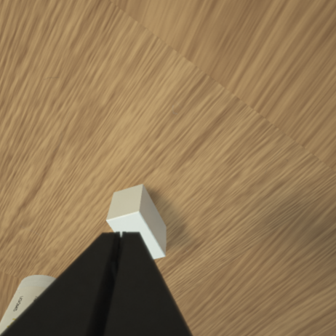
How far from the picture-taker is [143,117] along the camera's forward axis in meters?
0.212

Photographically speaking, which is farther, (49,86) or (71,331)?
(49,86)

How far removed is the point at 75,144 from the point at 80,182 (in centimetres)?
4.1

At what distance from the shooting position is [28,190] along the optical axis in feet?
0.839

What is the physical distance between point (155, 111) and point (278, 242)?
0.199 meters

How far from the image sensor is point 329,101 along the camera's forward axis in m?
0.204

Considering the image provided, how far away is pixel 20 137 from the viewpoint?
0.222m

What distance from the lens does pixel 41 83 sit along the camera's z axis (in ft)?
0.642

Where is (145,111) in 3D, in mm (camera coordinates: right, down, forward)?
(-18, -45, 209)

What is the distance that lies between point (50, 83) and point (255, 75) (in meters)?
0.153

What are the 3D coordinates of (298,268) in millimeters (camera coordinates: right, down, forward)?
(152, 117, 320)

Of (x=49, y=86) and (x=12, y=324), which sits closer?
(x=12, y=324)

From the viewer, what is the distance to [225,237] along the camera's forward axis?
11.46 inches

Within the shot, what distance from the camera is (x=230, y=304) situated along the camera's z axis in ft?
1.202

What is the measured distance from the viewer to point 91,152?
0.231 m

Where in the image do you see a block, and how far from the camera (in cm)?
(138, 217), 22.2 cm

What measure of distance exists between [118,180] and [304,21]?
189 millimetres
